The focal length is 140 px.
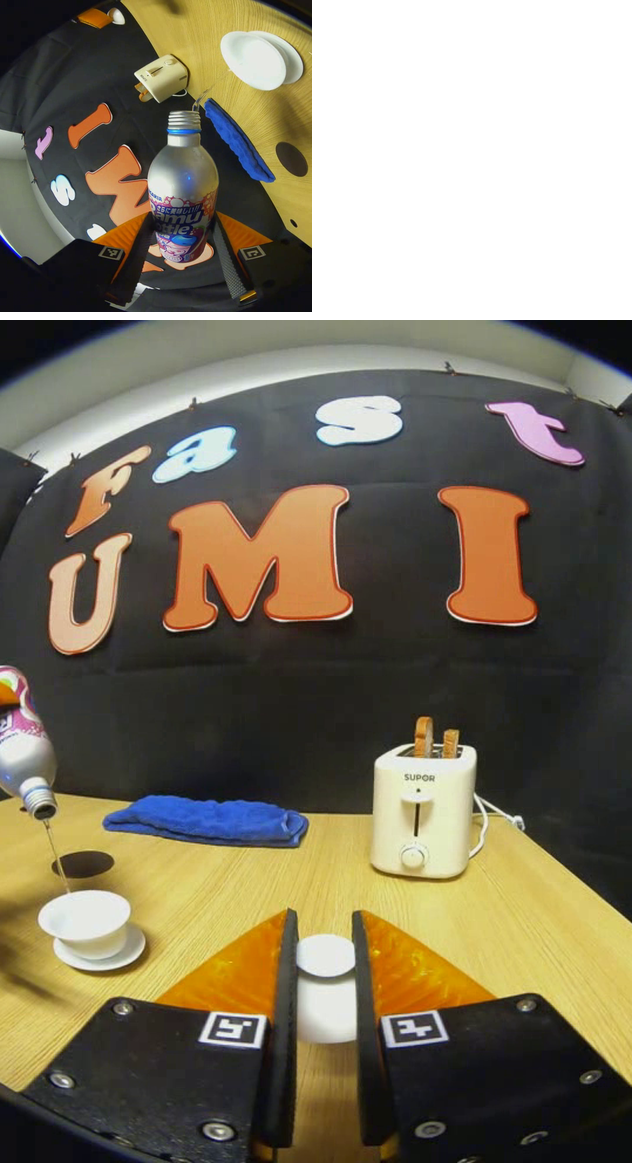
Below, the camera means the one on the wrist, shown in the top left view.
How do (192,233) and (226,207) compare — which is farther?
(226,207)

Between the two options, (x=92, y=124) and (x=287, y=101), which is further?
(x=92, y=124)

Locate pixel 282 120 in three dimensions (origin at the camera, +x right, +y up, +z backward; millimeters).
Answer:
(220, 76, -161)

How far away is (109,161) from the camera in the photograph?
2.040ft

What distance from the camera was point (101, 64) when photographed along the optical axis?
1.673 ft

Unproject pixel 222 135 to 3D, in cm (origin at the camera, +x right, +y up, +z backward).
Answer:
(26.0, 9.3, -49.7)

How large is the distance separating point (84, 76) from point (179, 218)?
79.1 centimetres

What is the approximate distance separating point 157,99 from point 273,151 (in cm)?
46.8

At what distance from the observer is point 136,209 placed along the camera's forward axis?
573 mm

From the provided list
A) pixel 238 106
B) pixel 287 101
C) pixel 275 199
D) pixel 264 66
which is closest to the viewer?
pixel 264 66

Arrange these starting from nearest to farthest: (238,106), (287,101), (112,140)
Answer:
1. (287,101)
2. (238,106)
3. (112,140)

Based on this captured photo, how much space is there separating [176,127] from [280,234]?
2.670 ft

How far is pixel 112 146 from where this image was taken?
63.7 cm

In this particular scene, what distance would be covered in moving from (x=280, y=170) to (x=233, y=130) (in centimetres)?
20.4

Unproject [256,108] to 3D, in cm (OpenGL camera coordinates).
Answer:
(20.7, 12.0, -22.2)

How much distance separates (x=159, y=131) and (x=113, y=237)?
546mm

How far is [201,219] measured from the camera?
9.4cm

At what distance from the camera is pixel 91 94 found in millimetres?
589

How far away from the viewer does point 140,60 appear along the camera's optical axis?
51.2 centimetres

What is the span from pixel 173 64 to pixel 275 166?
0.494 metres

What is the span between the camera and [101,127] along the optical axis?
0.675 meters

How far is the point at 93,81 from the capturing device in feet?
1.823

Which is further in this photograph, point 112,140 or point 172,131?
point 112,140
